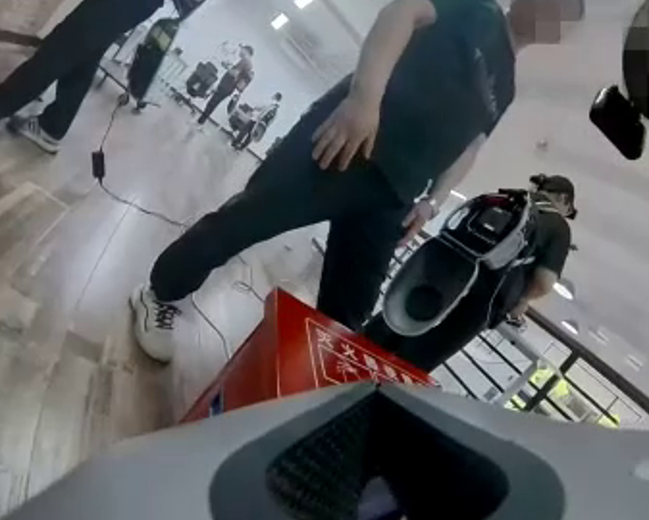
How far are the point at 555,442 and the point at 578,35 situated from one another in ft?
11.762

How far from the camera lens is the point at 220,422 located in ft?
0.262

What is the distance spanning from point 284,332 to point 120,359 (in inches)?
26.96

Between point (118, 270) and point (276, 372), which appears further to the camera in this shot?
point (118, 270)

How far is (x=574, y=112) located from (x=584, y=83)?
477 mm

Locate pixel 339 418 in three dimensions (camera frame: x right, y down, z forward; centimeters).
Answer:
(0.4, 5.0, 8.5)

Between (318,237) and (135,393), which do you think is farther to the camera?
(318,237)

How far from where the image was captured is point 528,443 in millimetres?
57

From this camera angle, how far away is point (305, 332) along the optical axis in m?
0.310

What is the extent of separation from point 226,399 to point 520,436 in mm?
301

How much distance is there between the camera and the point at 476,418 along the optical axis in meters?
0.073

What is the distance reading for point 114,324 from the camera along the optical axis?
0.774 meters

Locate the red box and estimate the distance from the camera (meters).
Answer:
[307, 343], 0.294 meters

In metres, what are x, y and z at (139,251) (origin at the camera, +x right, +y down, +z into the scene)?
(-0.771, -0.029, 1.140)

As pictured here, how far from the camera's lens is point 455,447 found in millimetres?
66

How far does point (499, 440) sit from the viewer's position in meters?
0.061

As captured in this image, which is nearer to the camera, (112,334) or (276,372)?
(276,372)

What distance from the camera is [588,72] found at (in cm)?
191.5
